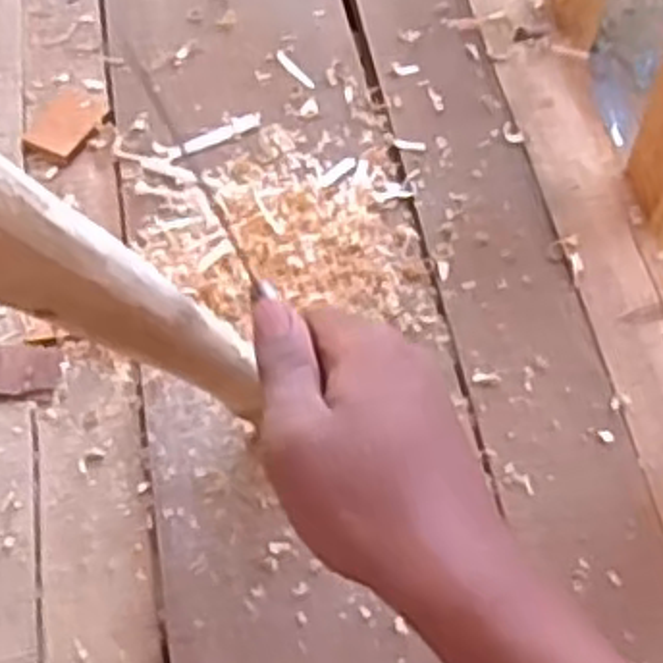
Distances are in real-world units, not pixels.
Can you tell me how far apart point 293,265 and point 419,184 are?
12.1 cm

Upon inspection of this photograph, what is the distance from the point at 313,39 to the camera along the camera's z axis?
0.837 m

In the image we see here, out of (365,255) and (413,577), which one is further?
(365,255)

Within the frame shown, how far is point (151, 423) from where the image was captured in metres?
0.649

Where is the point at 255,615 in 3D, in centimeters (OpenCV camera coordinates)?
(-4.1, 15.2, 58.9)

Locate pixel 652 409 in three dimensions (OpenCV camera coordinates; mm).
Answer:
(199, 48, 678)

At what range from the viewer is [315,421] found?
0.374 metres

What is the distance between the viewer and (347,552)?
0.365m

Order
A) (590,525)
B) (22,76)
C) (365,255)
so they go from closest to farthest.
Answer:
1. (590,525)
2. (365,255)
3. (22,76)

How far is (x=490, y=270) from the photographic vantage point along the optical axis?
0.723 metres

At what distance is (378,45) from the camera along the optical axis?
2.756ft

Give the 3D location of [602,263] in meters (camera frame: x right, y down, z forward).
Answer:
(0.182, -0.047, 0.731)

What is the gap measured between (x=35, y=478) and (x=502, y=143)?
0.400 meters

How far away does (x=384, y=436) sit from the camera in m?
0.379

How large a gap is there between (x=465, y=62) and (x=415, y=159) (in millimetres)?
110

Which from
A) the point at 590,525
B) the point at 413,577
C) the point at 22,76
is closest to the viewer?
the point at 413,577

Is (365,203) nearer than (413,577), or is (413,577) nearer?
(413,577)

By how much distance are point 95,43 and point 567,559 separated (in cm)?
51.5

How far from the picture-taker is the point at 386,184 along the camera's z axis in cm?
75.8

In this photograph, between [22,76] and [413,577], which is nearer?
[413,577]

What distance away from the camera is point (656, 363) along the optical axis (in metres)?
0.695

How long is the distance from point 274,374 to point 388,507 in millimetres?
65

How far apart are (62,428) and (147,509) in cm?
7.5
